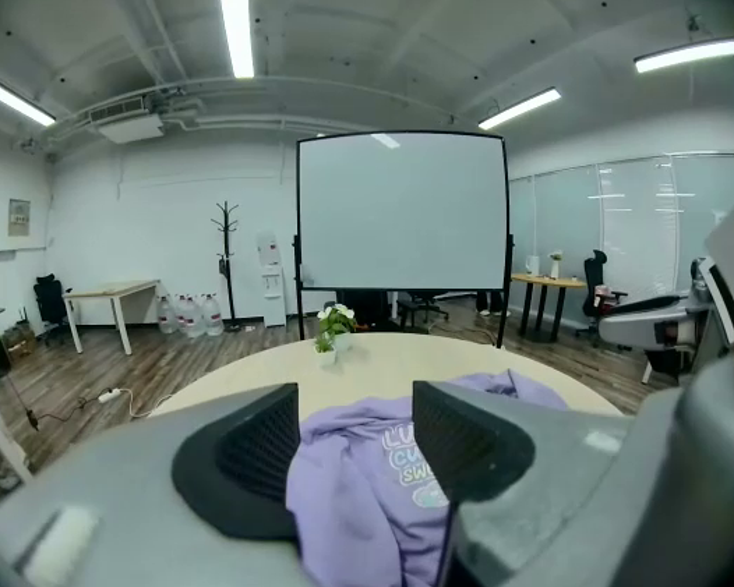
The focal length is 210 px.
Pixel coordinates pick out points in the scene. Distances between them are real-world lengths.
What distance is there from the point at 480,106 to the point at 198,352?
5432 millimetres

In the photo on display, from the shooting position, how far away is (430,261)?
1.111m

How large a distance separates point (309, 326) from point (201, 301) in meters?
1.503

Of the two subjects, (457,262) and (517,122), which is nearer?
(457,262)

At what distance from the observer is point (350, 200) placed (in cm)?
106.8

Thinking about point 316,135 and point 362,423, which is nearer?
point 362,423

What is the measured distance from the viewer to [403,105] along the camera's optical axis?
2690 millimetres

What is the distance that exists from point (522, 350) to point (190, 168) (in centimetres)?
480.9

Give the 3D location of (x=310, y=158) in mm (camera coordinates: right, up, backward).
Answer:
(-313, 762, -1027)

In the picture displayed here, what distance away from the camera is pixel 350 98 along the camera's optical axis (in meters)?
2.453

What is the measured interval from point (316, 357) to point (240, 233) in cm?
265.7

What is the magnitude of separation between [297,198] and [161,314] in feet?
9.299

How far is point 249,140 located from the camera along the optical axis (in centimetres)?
234.2

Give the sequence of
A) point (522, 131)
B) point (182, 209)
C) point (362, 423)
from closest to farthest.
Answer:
point (362, 423) < point (182, 209) < point (522, 131)

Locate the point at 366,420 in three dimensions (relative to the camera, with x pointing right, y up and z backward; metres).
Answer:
(0.000, -0.221, -0.339)

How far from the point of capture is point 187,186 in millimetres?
2141

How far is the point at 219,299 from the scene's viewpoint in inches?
99.80

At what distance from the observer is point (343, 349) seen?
25.24 inches

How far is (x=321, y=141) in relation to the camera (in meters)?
1.000

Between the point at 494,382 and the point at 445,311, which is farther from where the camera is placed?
the point at 445,311

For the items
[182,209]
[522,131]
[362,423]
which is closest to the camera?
[362,423]

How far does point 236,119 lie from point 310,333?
2.857 m

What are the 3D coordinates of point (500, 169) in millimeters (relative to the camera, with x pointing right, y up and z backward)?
(749, 677, -956)
